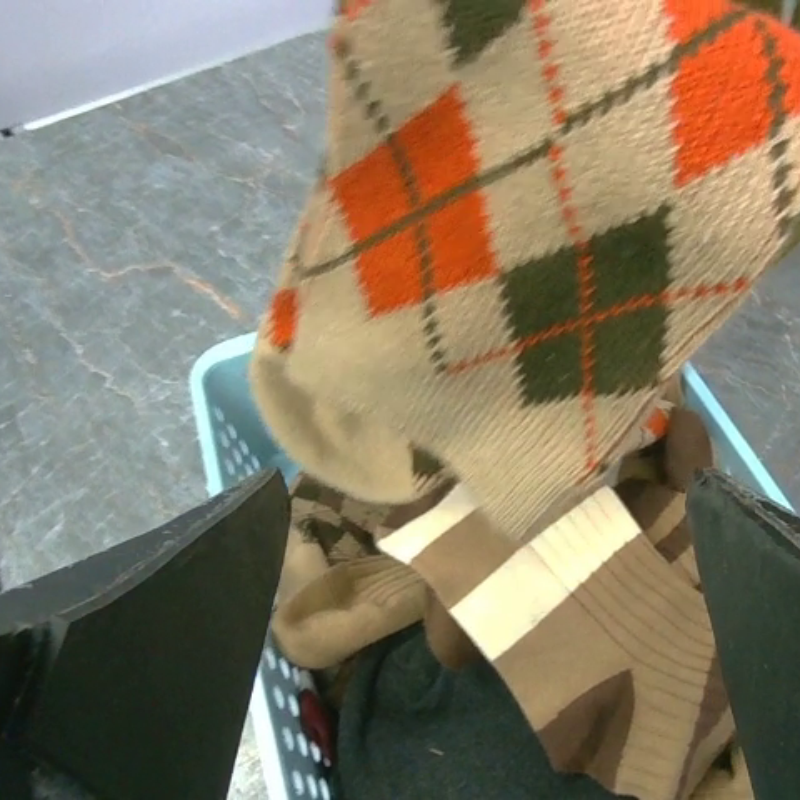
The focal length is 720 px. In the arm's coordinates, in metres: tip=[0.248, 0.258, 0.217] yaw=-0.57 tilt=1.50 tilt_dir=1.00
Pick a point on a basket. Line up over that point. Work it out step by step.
Basket: at (220, 370)
Going straight down, the gripper lands at: (487, 483)
Offset right in the image ≈ -0.127 m
Offset up in the image ≈ 0.132 m
Image right, in the arm's axes = (cos(yaw), sin(yaw)) = (cos(-0.57), sin(-0.57)) = (0.842, -0.540)
Image up, in the arm's axes = (-sin(yaw), cos(yaw)) = (0.540, 0.842)
Move = offset right × image right + offset up × image up = -0.127 × (0.842, -0.540) + 0.132 × (0.540, 0.842) = (-0.036, 0.180) m
Goal = tip + move = (0.248, 0.258) + (-0.036, 0.180) = (0.212, 0.438) m
Length of the move = √((-0.036)² + 0.180²) = 0.184 m
Lined up before the move (within 0.02 m)? 0.184 ≥ 0.02, so no
